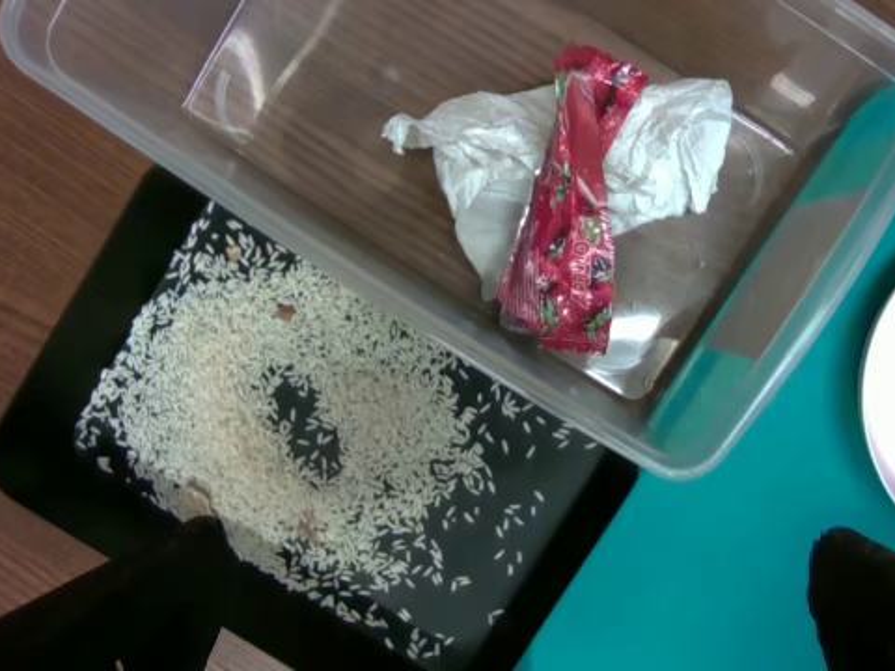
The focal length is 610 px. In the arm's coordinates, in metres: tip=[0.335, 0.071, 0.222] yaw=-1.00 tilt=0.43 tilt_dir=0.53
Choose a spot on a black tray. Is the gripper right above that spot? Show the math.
Black tray: pixel (56, 438)
Where the gripper would land: (516, 391)
Offset right in the picture ≈ -0.240 m
Offset up in the picture ≈ -0.025 m
Picture right, in the arm's axes = (cos(yaw), sin(yaw)) = (cos(-1.00), sin(-1.00)) = (0.540, -0.841)
Picture up, in the arm's axes = (-sin(yaw), cos(yaw)) = (0.841, 0.540)
Move = offset right × picture right + offset up × picture up = -0.240 × (0.540, -0.841) + (-0.025) × (0.841, 0.540) = (-0.151, 0.188) m
Target = tip + move = (0.335, 0.071) + (-0.151, 0.188) = (0.184, 0.259) m
Distance to move = √((-0.151)² + 0.188²) = 0.241 m
Lined up (within 0.02 m)? 0.241 ≥ 0.02, so no
